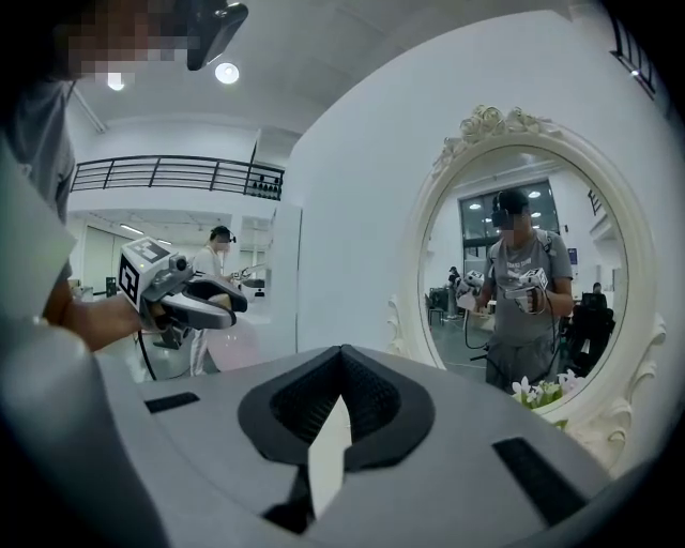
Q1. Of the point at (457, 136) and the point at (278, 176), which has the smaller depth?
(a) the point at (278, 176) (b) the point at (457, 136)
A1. b

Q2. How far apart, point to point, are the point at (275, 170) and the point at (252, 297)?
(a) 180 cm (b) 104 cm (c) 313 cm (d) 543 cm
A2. c

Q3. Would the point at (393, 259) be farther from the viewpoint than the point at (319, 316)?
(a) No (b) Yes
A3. a

